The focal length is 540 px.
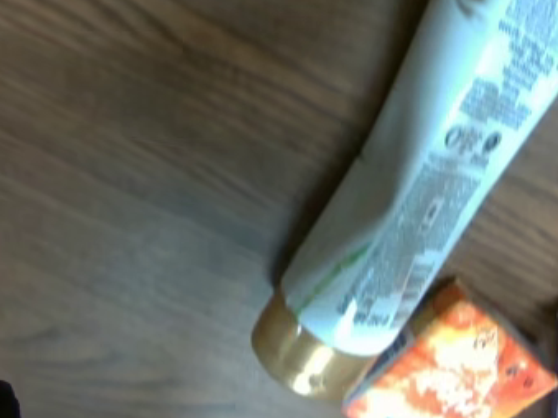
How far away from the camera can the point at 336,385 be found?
19.7cm

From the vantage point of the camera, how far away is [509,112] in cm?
16.6

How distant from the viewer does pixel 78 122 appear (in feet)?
0.714

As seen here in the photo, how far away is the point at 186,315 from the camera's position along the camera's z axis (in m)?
0.246

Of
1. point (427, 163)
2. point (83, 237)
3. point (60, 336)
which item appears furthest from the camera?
point (60, 336)

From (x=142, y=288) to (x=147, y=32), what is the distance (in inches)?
4.38

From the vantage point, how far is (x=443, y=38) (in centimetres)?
15.2

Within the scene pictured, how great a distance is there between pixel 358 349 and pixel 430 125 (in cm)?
8.2

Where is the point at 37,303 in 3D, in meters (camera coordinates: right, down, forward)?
(-0.115, 0.045, 0.254)

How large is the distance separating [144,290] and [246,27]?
124 mm

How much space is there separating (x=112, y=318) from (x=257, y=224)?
87mm

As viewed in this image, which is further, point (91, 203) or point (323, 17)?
point (91, 203)

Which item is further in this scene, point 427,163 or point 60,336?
point 60,336

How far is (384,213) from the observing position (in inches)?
6.49

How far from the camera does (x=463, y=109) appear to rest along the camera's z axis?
0.153m

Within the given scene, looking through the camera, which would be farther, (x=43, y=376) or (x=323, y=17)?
(x=43, y=376)

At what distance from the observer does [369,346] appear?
0.614ft

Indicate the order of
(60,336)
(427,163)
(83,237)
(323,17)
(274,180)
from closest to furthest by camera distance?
(427,163), (323,17), (274,180), (83,237), (60,336)

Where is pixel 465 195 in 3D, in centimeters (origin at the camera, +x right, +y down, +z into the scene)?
(6.3, -0.5, 18.1)

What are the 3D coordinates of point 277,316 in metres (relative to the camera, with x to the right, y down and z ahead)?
(-0.001, 0.040, 0.198)

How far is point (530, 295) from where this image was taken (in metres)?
0.222

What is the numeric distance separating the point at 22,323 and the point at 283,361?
140 millimetres

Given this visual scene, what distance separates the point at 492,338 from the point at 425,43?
11.5 centimetres
